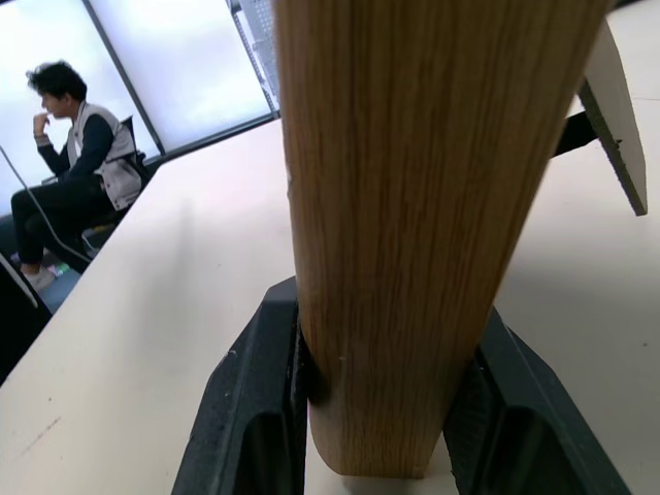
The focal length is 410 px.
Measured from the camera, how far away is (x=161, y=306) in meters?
0.226

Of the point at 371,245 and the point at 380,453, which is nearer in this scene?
the point at 371,245

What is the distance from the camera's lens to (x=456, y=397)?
69 mm

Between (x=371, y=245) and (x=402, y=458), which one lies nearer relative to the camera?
(x=371, y=245)

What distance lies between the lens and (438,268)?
0.178 feet

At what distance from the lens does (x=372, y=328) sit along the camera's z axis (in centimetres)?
6.0

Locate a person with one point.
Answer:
[71,176]

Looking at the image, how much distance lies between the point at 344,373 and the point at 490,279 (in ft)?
0.094

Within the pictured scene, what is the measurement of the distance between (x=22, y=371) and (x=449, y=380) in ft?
0.812

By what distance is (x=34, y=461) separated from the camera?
0.503 ft

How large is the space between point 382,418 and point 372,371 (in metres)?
0.016

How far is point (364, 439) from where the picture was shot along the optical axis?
84mm

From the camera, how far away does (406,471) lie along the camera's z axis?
9.2 cm

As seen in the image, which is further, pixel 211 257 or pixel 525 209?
pixel 211 257

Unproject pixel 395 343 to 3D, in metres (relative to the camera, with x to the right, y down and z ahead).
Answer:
(0.011, 0.015, 0.062)

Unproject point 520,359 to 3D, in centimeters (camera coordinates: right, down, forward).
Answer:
(3.0, 1.7, 6.2)

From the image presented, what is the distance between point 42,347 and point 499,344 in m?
0.266

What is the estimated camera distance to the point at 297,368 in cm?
6.4
